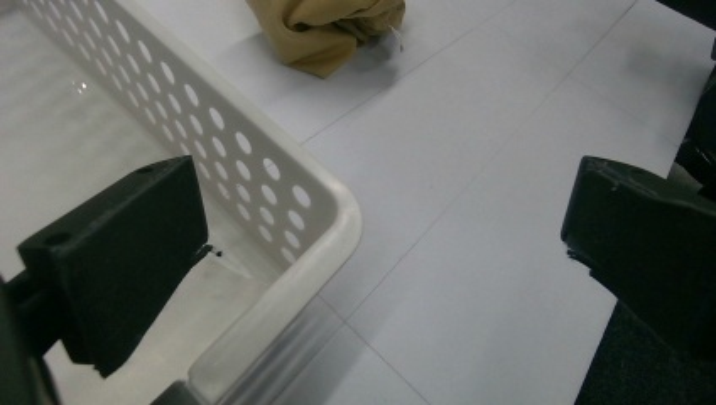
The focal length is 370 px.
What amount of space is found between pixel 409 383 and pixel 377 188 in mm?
108

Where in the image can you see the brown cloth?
(333, 27)

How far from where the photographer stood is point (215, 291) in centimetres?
17.1

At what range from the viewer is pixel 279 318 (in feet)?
0.299

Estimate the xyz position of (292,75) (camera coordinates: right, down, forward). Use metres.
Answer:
(-0.046, -0.090, 0.259)

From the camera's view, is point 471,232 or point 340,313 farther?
point 471,232

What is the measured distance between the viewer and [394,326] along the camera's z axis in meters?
0.180

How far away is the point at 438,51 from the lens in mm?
308

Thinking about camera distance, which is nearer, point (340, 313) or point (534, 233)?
point (340, 313)

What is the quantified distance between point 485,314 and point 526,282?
35 millimetres

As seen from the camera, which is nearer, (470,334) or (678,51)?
(470,334)

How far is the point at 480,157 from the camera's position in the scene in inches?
9.96

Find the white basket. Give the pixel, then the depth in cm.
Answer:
(279, 179), 13.0 cm

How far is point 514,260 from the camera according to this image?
8.45 inches

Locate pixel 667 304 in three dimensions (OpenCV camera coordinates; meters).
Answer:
(0.056, 0.018, 0.065)

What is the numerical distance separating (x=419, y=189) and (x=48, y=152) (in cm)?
20.4

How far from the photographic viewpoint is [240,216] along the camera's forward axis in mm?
177

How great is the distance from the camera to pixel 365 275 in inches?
7.54

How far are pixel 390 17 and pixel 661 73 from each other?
1.003ft
